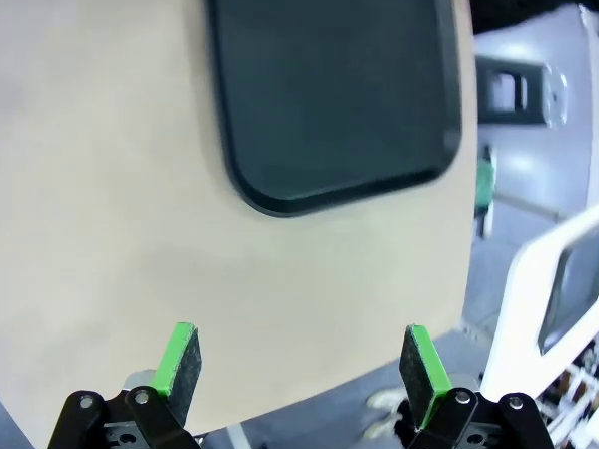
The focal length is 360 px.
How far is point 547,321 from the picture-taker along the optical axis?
679 mm

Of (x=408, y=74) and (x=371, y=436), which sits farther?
(x=371, y=436)

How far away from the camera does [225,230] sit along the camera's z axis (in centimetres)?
31.4

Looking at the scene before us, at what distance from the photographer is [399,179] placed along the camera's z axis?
369mm

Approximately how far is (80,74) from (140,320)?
0.216 meters

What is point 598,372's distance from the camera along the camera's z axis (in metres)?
2.770

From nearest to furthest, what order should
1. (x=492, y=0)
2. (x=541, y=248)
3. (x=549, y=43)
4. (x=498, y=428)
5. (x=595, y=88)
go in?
(x=498, y=428) → (x=492, y=0) → (x=541, y=248) → (x=549, y=43) → (x=595, y=88)

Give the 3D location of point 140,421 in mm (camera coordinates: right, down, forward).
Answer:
(-40, 49, 75)

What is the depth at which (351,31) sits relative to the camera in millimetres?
302

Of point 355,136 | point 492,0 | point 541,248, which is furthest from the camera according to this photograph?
point 541,248

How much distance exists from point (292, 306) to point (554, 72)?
1.586m

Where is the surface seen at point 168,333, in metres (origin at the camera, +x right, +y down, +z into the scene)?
(-0.123, 0.102, 0.317)

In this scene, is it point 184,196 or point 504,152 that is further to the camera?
point 504,152

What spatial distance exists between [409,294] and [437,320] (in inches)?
3.52

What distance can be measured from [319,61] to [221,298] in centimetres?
23.2

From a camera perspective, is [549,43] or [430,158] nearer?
[430,158]

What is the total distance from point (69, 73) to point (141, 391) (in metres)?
0.247

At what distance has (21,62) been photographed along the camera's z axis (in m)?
0.200

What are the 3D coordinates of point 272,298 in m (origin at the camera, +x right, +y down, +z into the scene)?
(-0.026, 0.073, 0.354)

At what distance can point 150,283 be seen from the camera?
298 millimetres

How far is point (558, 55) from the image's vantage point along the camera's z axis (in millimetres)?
1821

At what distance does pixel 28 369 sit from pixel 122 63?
293 millimetres

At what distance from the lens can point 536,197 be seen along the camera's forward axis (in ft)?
6.661
